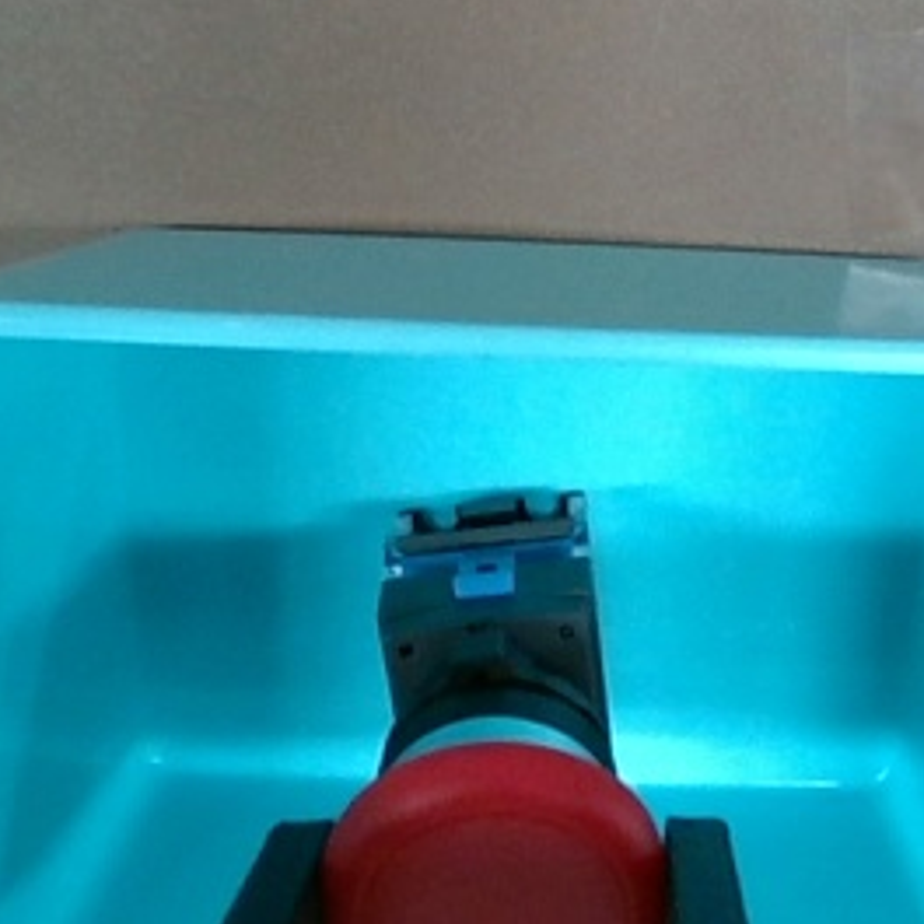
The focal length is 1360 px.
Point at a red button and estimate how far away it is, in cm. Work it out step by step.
Pixel: (491, 869)
Edges: (327, 896), (663, 896)
Apparent size = 663 - 327 = 336 px
Real size ≈ 3.6 cm
Distance from the camera = focal length × real size / apparent size = 1360 × 3.6 / 336 = 14.6 cm
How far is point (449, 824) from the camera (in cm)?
14.0
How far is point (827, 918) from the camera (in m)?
0.204
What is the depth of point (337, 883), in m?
0.143
